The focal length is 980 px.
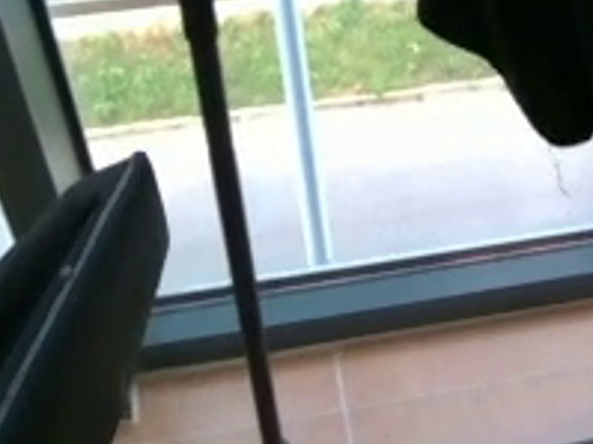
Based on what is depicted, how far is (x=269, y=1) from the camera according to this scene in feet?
4.002

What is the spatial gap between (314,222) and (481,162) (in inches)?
10.37

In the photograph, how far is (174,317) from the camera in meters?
1.476

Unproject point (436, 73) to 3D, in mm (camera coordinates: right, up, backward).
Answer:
(191, 204, -1319)

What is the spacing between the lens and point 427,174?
4.716ft

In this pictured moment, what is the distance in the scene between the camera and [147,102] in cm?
130.2

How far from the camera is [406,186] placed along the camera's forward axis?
1450 mm

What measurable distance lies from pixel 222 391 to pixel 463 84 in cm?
56.2

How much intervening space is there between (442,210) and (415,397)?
293 mm

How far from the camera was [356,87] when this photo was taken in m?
1.322

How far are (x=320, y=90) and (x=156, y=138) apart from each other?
22.7 cm

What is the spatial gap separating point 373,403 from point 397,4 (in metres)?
0.558

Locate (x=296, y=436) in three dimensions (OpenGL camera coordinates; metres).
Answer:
(0.002, -0.296, -1.363)

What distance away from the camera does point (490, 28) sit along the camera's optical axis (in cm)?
86.8

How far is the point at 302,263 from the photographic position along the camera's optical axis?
1.518m

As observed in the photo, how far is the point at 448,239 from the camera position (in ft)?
5.009

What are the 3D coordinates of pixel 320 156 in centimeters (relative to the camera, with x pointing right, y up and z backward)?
(3.6, 9.3, -138.8)
